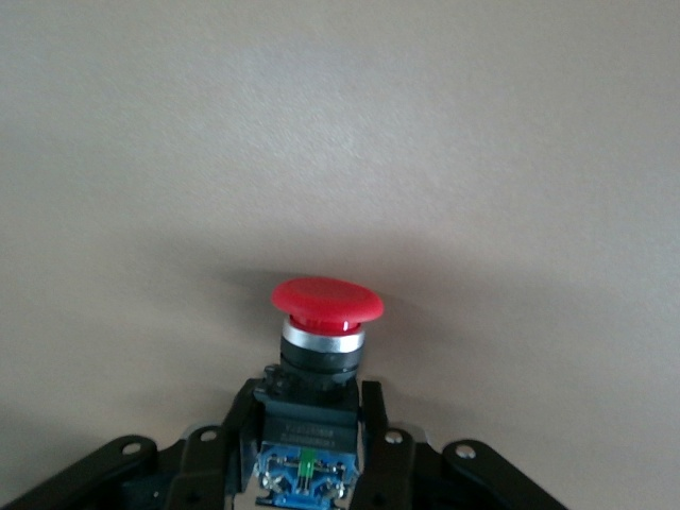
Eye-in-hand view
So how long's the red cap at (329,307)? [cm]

Looks like 4.0 centimeters.

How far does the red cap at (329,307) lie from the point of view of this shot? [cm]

Close to 14.5 centimeters.

